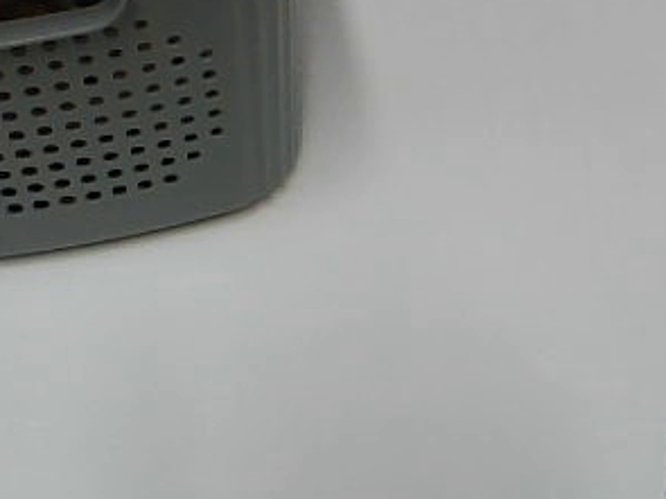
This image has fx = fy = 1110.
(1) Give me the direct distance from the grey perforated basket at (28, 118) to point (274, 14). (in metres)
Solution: About 0.093 metres, straight-line.
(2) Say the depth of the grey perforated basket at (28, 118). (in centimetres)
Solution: Depth: 38.0 centimetres.
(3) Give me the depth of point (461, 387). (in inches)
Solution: Roughly 16.3 inches from the viewpoint.
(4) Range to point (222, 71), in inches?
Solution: I'd estimate 15.4 inches.
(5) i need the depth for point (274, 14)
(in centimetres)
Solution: Depth: 38.5 centimetres.
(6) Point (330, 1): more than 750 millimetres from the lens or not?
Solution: Nope.
